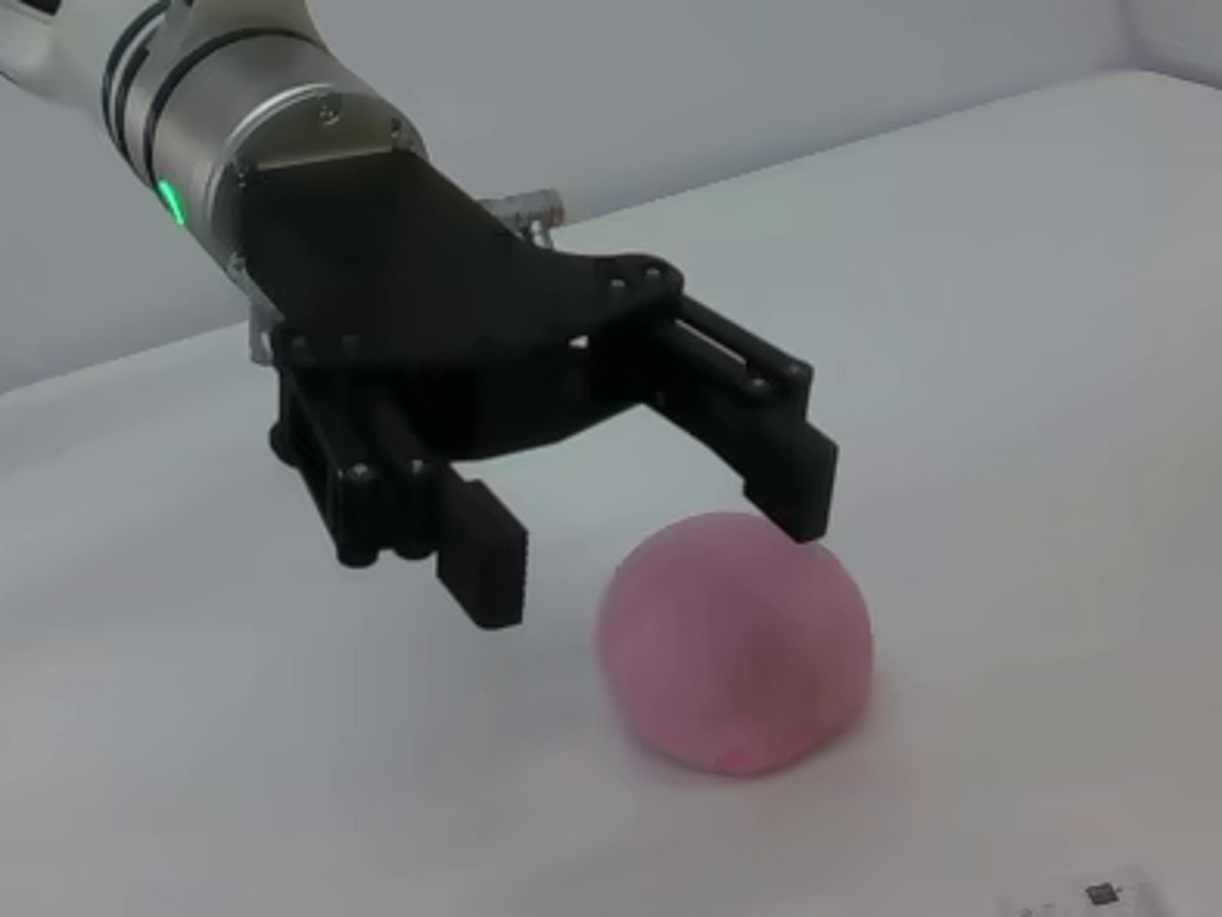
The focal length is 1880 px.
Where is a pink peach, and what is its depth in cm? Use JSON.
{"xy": [741, 648], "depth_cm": 44.8}
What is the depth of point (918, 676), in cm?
47.3
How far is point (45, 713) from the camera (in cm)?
55.9
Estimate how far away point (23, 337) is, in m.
0.871
